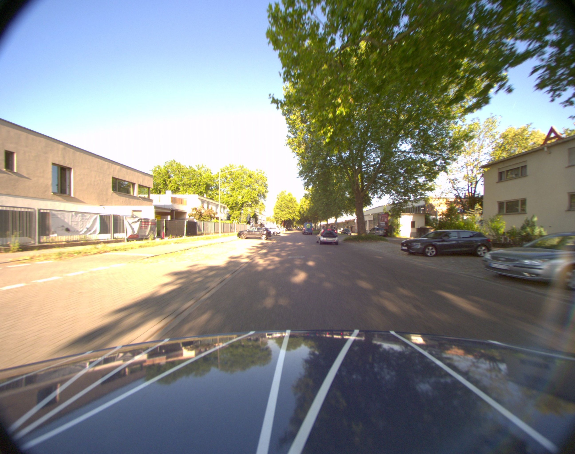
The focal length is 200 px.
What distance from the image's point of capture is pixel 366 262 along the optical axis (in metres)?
8.84

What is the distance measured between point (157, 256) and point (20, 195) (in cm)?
1191

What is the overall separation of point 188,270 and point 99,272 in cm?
272

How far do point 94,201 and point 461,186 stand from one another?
39.4m

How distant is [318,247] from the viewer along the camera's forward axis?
15290 mm

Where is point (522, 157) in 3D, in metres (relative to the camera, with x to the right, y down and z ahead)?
(20.42, -6.23, 17.63)

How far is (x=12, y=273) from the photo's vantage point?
6.30 meters

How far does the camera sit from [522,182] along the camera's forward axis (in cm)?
1759

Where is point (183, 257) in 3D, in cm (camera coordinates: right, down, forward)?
(-544, 145, 1048)

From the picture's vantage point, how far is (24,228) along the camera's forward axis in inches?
383

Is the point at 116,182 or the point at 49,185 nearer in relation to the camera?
the point at 49,185

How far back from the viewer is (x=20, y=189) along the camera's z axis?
1320 cm

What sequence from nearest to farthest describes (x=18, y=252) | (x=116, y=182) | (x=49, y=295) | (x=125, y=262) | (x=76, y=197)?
(x=49, y=295) < (x=125, y=262) < (x=18, y=252) < (x=76, y=197) < (x=116, y=182)

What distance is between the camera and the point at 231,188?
5493cm

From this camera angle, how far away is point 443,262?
29.6 feet

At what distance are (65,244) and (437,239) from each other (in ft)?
70.6

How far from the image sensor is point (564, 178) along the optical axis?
1491 centimetres

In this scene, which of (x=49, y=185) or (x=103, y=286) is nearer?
(x=103, y=286)

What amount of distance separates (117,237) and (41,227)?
4.66 metres

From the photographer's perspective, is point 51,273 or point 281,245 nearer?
point 51,273

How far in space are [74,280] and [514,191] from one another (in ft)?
97.9

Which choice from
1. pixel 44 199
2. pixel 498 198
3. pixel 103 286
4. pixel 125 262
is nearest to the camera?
pixel 103 286

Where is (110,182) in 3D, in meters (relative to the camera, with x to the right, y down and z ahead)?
(-17.29, -4.52, 19.57)
